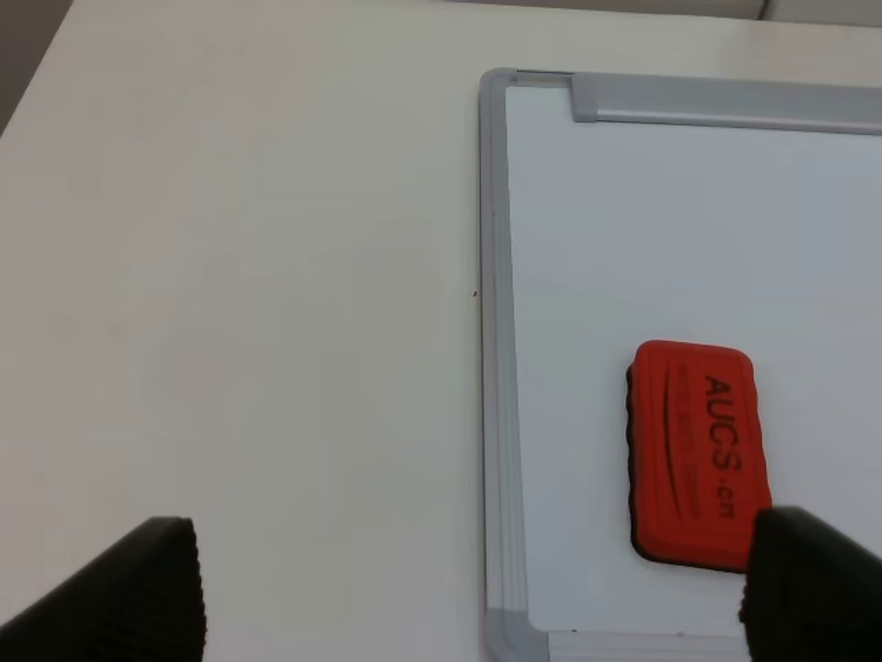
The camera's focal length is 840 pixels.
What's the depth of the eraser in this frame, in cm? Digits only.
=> 38.5
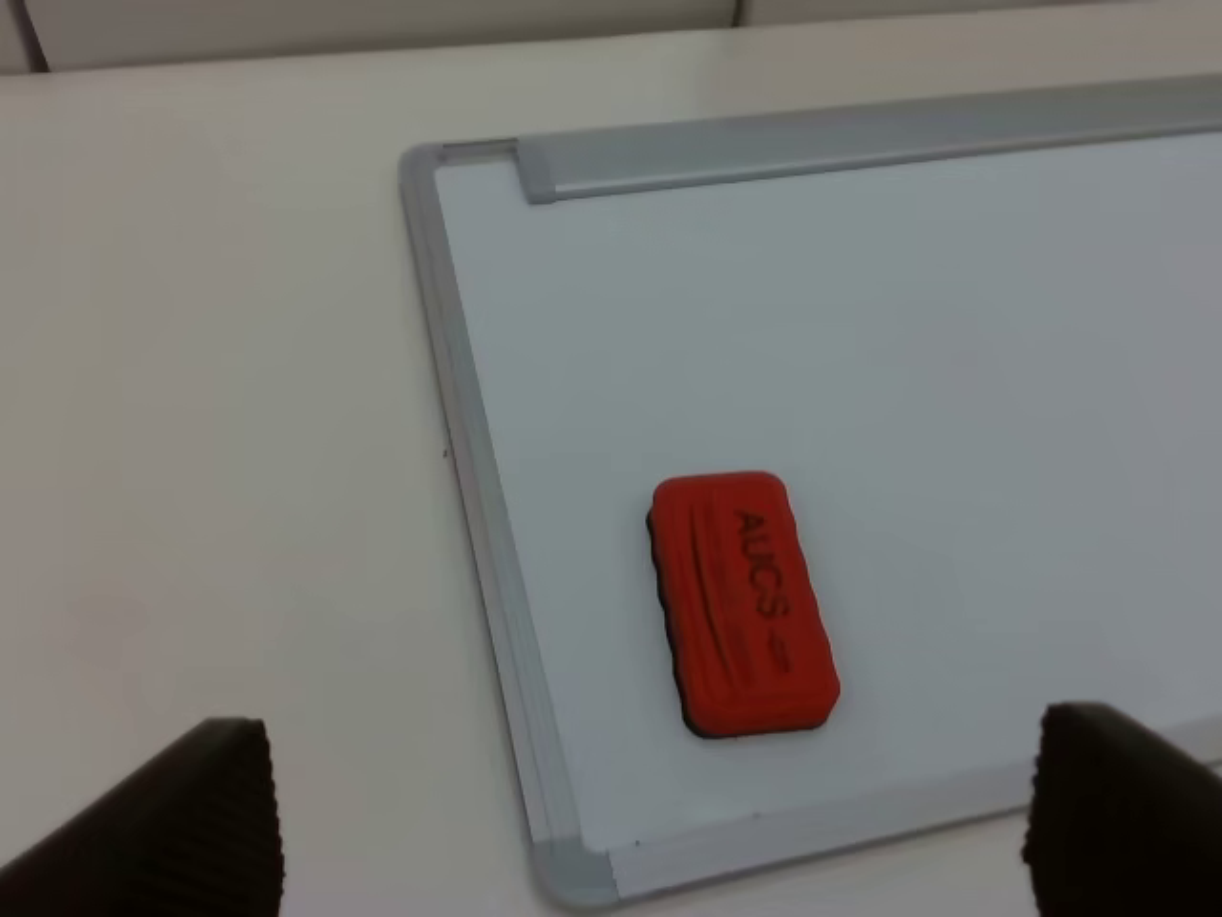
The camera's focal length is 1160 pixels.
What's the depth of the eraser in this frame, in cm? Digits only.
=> 44.3
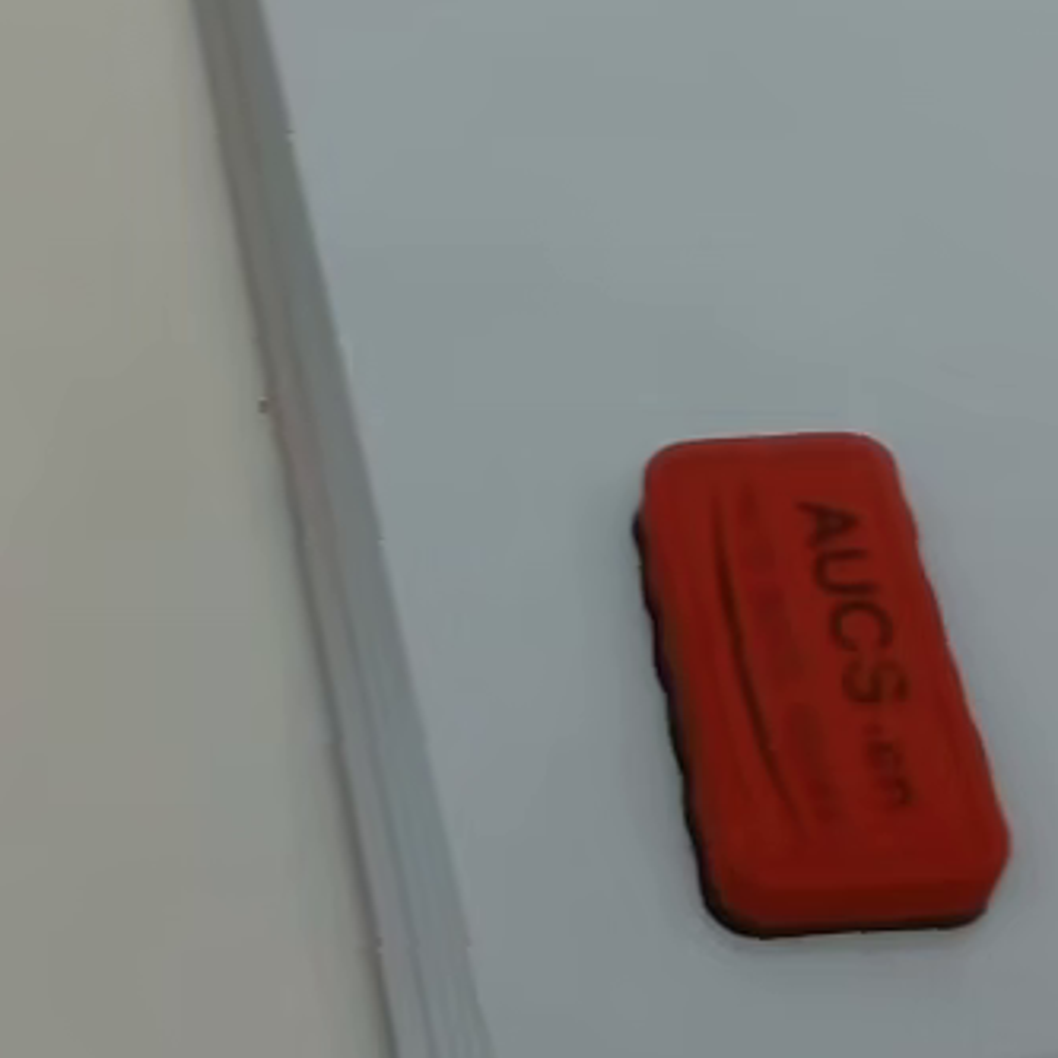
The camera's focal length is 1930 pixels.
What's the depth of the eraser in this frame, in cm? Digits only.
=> 39.3
